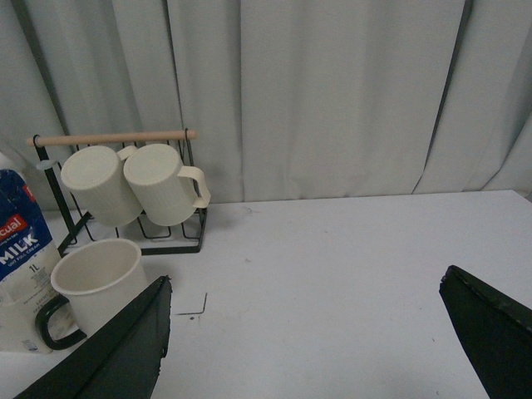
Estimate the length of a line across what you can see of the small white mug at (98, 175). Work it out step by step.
True size ≈ 11.4 cm
Edges: (93, 146), (107, 225)
Size in the image = √((107 − 93)² + (225 − 146)²) = 80 px
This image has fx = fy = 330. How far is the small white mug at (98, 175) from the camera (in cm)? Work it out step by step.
Distance = focal length × true size ÷ size in the image = 330 × 11.4 ÷ 80 = 47.0 cm
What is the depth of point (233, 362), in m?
0.36
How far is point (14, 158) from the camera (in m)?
0.53
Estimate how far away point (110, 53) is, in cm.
47.8
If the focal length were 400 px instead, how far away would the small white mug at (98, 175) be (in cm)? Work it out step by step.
Distance = focal length × true size ÷ size in the image = 400 × 11.4 ÷ 80 = 57.0 cm
